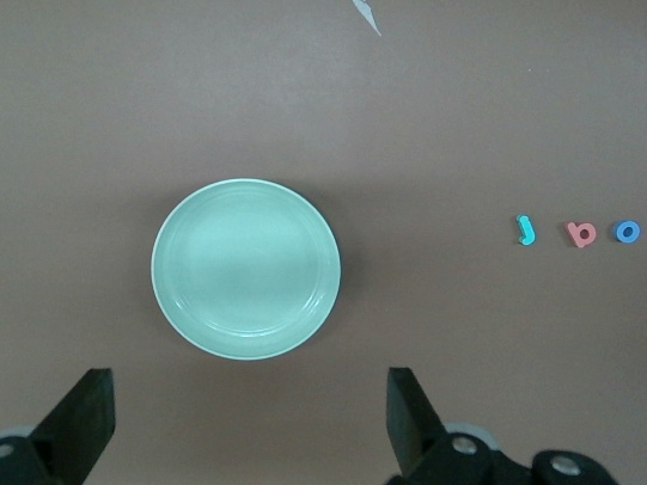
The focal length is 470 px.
Query: Is the gripper's aim off the green plate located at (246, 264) by no more than 2 cm? Return a boolean.
Result: False
Query: Tell me the along-axis distance from the gripper's tips to the green plate. No need to be exact.
Result: About 34 cm.
